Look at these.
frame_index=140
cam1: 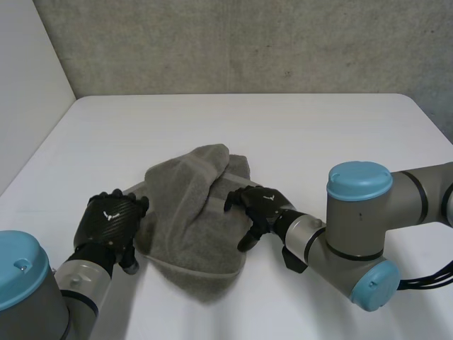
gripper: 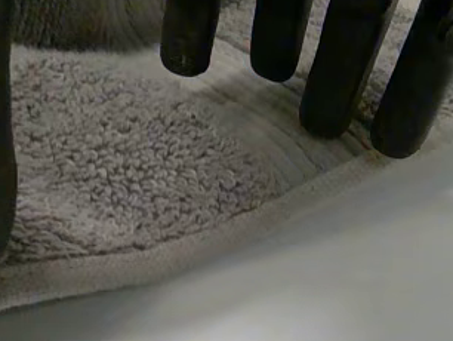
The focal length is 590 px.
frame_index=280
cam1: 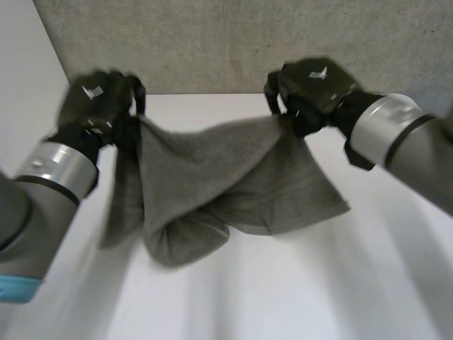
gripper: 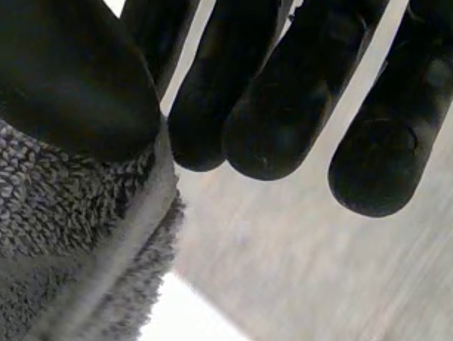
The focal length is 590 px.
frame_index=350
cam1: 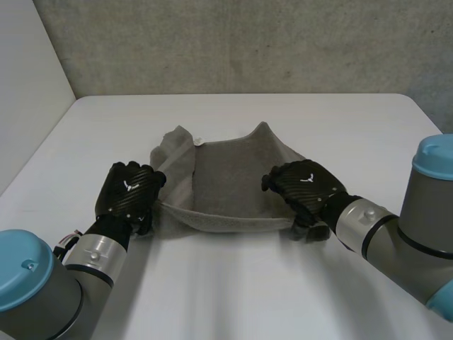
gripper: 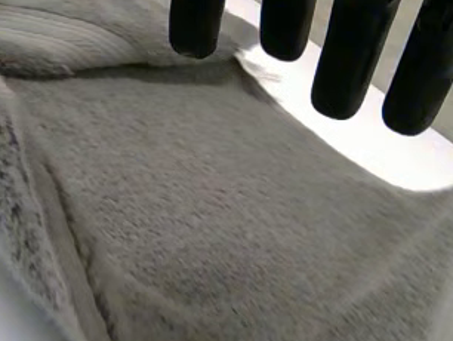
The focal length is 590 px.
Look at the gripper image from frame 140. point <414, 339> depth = 115 millimeters
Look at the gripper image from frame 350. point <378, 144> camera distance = 583 millimeters
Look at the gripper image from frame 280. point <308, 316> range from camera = 708 millimeters
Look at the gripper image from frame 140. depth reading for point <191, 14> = 152 millimeters
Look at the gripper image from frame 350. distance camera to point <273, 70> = 636 millimeters
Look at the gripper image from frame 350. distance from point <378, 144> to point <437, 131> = 161 millimeters
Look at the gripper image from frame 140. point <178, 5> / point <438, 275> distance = 90 millimeters
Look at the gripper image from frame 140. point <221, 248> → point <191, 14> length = 60 millimeters
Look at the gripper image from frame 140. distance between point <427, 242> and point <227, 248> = 48 millimeters
